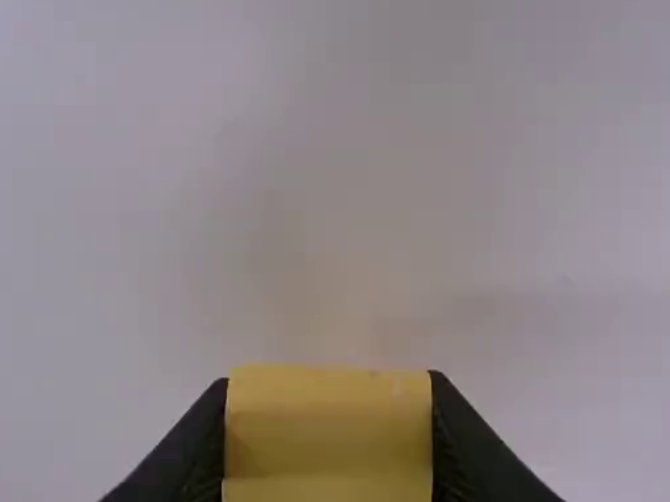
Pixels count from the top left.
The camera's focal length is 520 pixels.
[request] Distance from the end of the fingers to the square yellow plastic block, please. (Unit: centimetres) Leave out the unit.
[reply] 1.6
